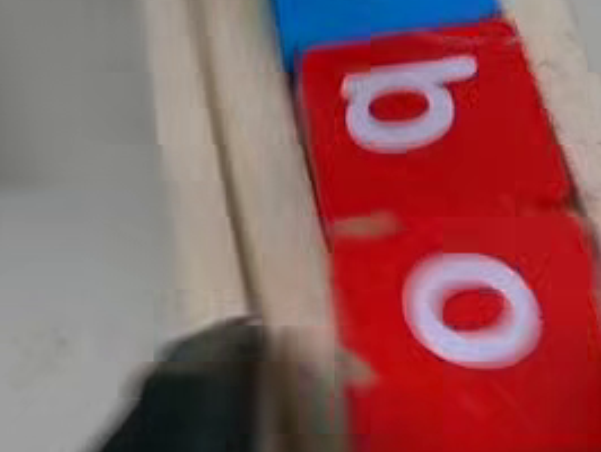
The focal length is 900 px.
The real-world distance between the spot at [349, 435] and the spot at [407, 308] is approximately 1.7 centimetres.
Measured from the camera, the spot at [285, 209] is 11.9 centimetres away.
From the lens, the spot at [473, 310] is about 10.4 centimetres away.
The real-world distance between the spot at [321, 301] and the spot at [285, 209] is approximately 1.3 centimetres.
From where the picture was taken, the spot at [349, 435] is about 10.0 centimetres away.
